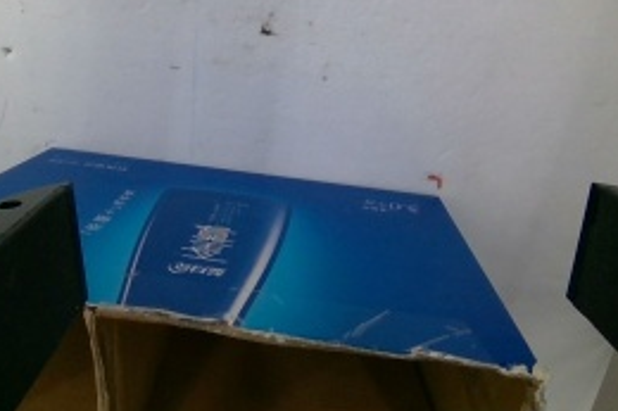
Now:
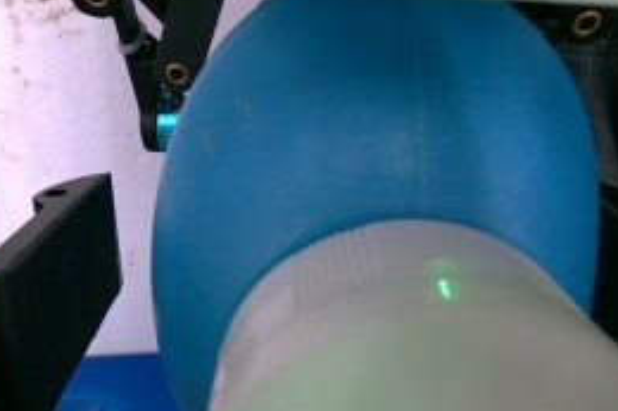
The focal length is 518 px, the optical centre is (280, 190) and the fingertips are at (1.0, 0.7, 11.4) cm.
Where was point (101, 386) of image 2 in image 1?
[281, 193]
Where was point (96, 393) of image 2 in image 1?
[278, 196]
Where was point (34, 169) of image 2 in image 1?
out of view
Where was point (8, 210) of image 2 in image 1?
out of view
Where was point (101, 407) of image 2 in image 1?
[286, 206]
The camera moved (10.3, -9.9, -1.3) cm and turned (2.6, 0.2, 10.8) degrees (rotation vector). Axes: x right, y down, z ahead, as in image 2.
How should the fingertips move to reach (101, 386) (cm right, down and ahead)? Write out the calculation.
In image 1: (281, 193)
Lens distortion: small
With the camera's turn undone = (281, 193) rotated by (-2.6, -0.2, -10.8) degrees = (282, 216)
Parallax in x = 282 - 101 = 181 px
Pixels from centre = 282 - 280 = 2 px
Depth = (focal length * move right - pixels from centre * move ahead) / parallax = (518 * 10.3 - 2 * (-1.3)) / 181 = (5335.4 - (-2.6)) / 181 = 5338 / 181 = 29.5 cm
Right of the camera = (x - centre x) * depth / focal length = (101 - 280) * 29.5 / 518 = -10.2 cm
Down from the camera = (y - centre y) * depth / focal length = (386 - 190) * 29.5 / 518 = 11.2 cm
From the fingertips = (right, down, depth) - fingertips = (-10.2, 11.2, 29.5) - (1.0, 0.7, 11.4) = (-11.2, 10.5, 18.1) cm
Would the fingertips close on that exact spot? no
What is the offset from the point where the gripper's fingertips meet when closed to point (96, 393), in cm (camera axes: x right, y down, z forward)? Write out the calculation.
In image 1: (278, 196)
Lens distortion: small
With the camera's turn undone = (278, 196) rotated by (-2.6, -0.2, -10.8) degrees = (280, 220)
Parallax in x = 280 - 96 = 184 px
Pixels from centre = 280 - 280 = 0 px
Depth = (focal length * move right - pixels from centre * move ahead) / parallax = (518 * 10.3 - 0 * (-1.3)) / 184 = (5335.4 - 0) / 184 = 5335.4 / 184 = 29.0 cm
Right of the camera ≈ -10.4 cm
Down from the camera ≈ 11.5 cm
From the fingertips = (right, down, depth) - fingertips = (-10.4, 11.5, 29.0) - (1.0, 0.7, 11.4) = (-11.4, 10.8, 17.6) cm
Would the fingertips close on that exact spot? no
